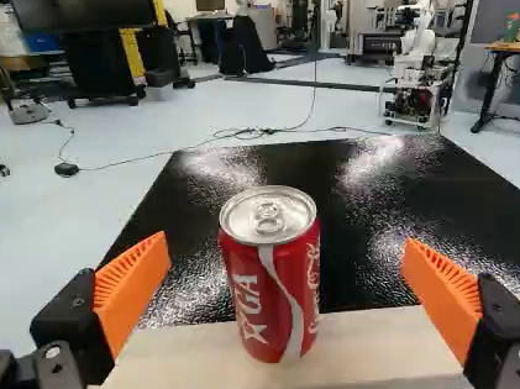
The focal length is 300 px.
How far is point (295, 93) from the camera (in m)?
4.146
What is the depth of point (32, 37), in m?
4.159
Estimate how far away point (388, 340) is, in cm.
20.4
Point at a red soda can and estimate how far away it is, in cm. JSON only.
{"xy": [271, 277], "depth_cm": 15.3}
